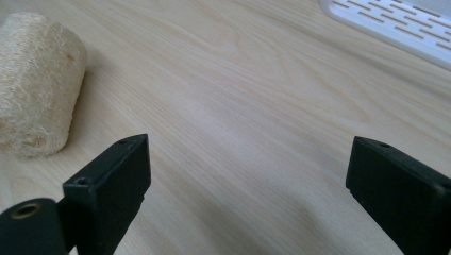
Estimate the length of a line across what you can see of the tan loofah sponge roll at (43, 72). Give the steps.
True size ≈ 8.6 cm
Edge pixels: (43, 17), (43, 154)
Size in the image = 154 - 17 = 137 px
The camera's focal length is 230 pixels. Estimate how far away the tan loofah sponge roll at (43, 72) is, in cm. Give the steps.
Depth = focal length · true size / size in the image = 230 · 8.6 / 137 = 14.4 cm
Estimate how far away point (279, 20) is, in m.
0.202
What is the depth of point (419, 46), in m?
0.175
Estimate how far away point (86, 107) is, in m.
0.163
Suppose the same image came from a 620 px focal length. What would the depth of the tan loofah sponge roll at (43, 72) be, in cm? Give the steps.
Depth = focal length · true size / size in the image = 620 · 8.6 / 137 = 38.9 cm
